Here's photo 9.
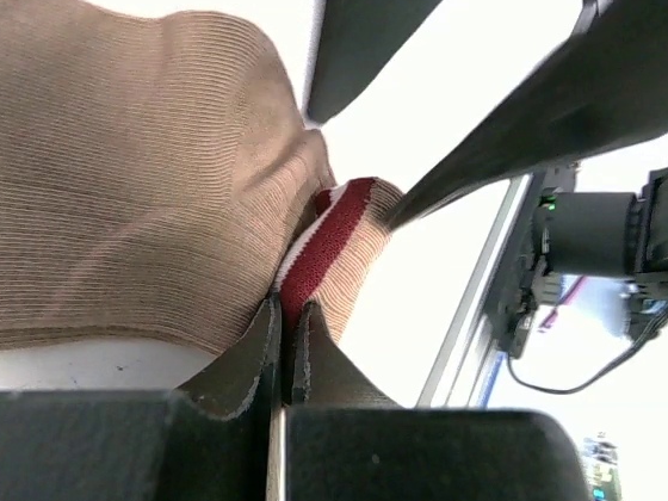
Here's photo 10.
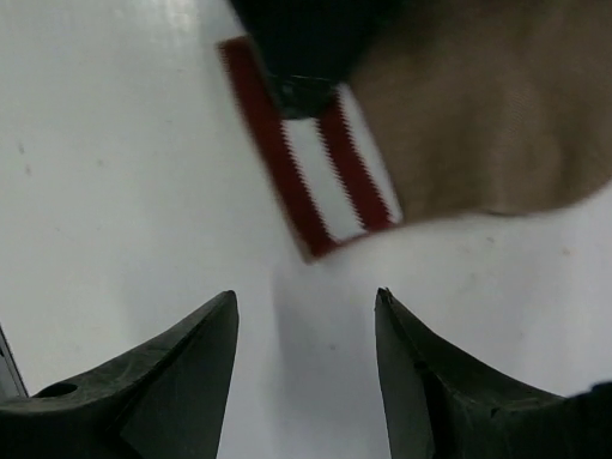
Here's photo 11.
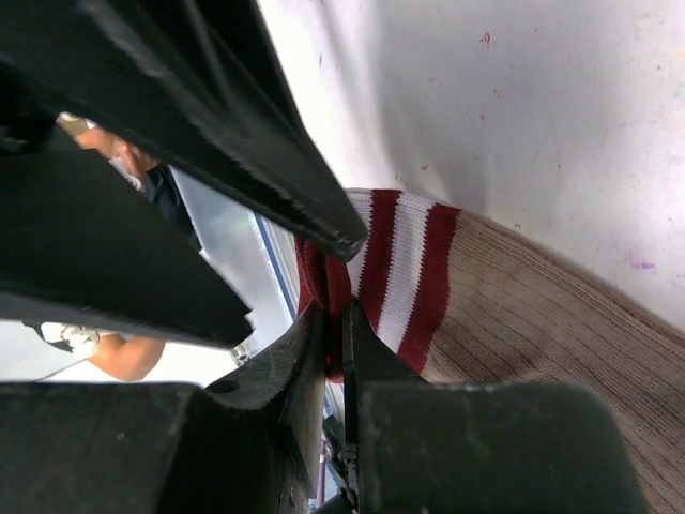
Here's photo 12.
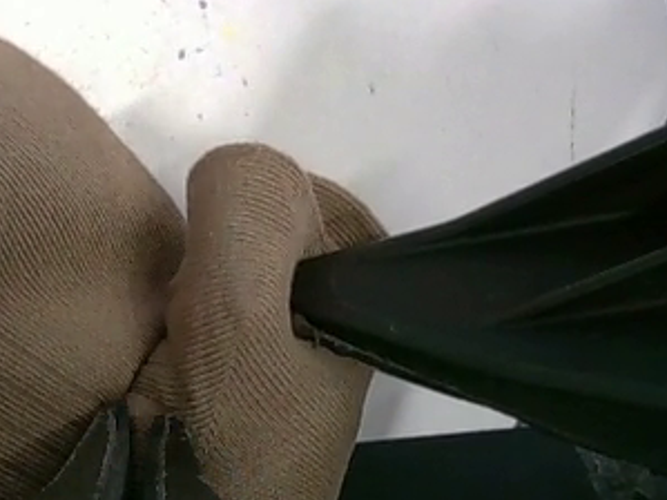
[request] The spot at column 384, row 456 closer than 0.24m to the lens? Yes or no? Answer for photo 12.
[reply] Yes
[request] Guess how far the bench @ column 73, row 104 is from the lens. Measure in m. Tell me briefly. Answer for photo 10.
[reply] Roughly 0.175m.
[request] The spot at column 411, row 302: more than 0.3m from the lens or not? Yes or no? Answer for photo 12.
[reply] No
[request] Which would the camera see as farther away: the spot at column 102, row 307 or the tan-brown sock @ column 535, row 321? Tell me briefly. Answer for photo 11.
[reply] That would be the tan-brown sock @ column 535, row 321.
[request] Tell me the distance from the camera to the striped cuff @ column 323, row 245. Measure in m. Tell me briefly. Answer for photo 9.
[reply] The striped cuff @ column 323, row 245 sits about 0.145m away.
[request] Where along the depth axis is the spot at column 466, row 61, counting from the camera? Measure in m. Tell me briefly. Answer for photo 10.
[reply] 0.164m.
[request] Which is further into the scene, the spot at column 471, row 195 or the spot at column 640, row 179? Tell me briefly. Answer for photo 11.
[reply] The spot at column 471, row 195 is deeper.
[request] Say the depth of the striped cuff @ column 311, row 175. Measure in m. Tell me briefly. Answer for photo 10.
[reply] About 0.179m.
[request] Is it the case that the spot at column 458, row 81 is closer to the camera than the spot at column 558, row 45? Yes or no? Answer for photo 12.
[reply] Yes
